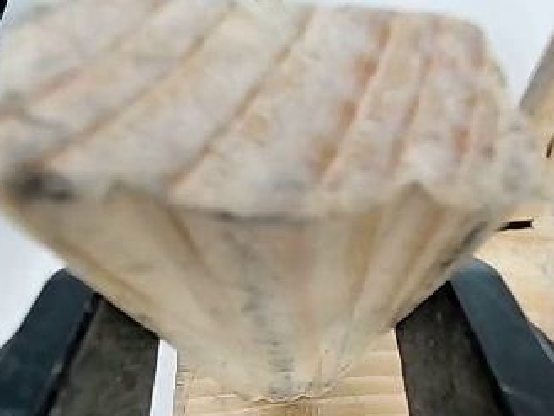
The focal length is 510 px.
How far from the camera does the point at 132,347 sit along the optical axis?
7.5 cm

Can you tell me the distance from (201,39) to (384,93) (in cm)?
2.2

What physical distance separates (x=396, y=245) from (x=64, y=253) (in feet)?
0.123

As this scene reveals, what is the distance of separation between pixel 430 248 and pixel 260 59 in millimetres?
29

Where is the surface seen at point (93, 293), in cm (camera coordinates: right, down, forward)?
(-2.5, 1.2, 6.8)

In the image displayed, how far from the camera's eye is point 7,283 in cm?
30.7

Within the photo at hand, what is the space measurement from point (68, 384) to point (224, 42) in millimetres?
44

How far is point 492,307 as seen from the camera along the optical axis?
6.8 centimetres

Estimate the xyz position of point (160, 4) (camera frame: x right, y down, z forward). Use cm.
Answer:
(-1.4, -2.5, 6.4)

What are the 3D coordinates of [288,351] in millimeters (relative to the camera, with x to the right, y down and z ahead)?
(2, 22, 76)

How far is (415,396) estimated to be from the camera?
0.082 m

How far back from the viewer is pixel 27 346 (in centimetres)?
6.1

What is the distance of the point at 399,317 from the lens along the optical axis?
7.4 cm

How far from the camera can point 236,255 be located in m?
0.056

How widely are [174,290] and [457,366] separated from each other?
39 mm

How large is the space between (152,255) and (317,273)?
0.062 ft

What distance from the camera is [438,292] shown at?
0.074 meters

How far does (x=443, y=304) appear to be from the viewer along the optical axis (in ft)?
0.236
